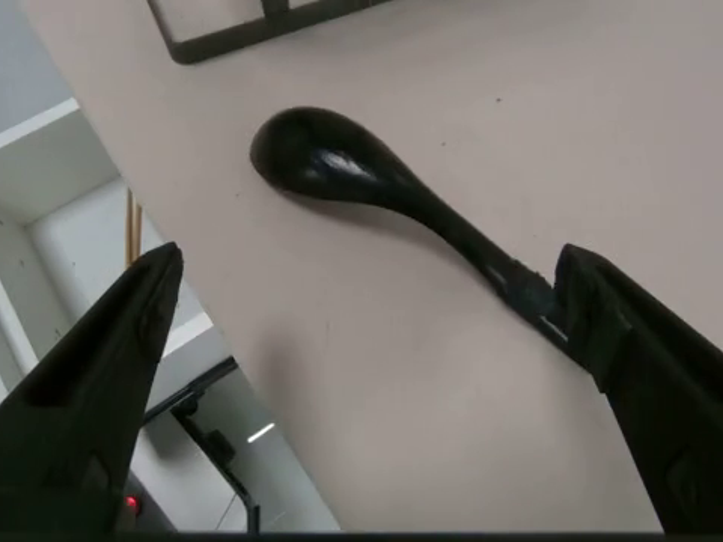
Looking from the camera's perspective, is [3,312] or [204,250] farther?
[3,312]

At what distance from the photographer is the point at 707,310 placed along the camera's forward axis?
0.19 meters

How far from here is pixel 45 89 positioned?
112.5 centimetres

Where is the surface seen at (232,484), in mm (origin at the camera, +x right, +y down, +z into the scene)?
(-175, 289, 658)

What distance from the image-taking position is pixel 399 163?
178mm

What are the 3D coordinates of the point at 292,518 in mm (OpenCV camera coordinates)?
(-109, 392, 771)

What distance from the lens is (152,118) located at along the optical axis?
20.7 cm

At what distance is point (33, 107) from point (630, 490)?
1349 millimetres

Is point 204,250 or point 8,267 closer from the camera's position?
point 204,250

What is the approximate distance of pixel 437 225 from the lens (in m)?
0.17

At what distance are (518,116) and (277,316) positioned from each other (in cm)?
13.6

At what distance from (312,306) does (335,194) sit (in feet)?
0.14

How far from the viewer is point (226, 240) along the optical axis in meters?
0.19

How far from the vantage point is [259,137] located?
0.627ft

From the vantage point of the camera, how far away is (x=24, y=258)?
562mm

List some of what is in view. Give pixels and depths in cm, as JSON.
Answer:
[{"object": "spoon", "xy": [344, 158], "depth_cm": 17.7}]

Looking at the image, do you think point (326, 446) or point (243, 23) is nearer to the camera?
point (326, 446)

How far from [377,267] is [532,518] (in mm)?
100
